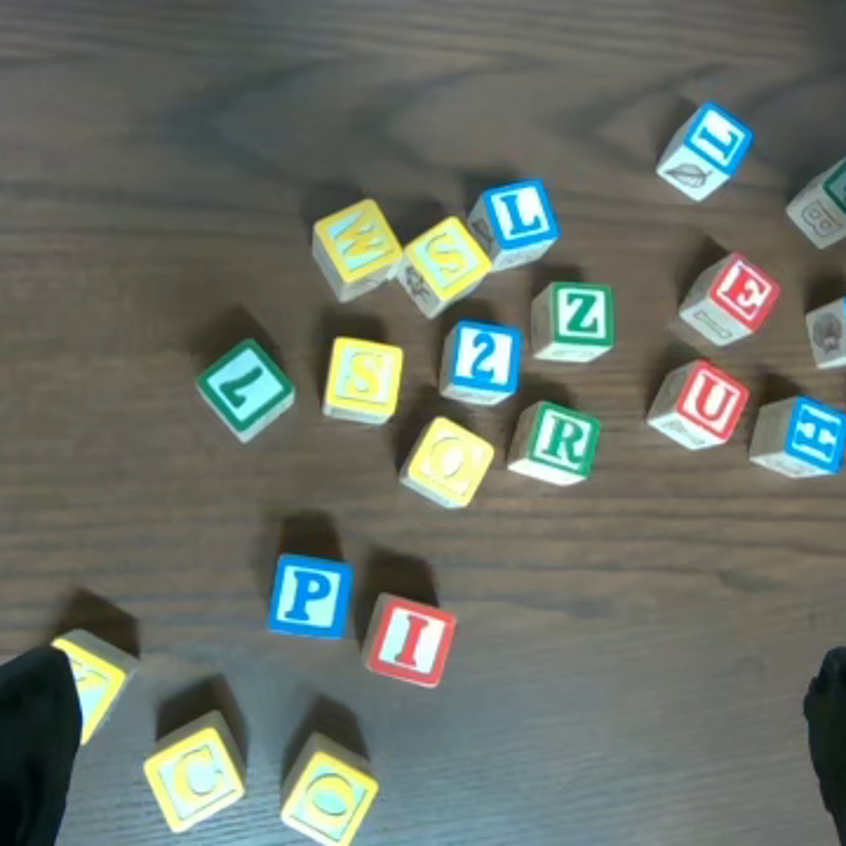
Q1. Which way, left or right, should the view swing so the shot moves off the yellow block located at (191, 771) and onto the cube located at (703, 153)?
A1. Right

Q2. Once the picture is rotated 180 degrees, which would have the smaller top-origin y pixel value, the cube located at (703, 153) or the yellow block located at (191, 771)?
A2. The yellow block

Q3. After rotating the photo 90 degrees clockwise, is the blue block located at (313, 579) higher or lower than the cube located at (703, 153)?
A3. Higher

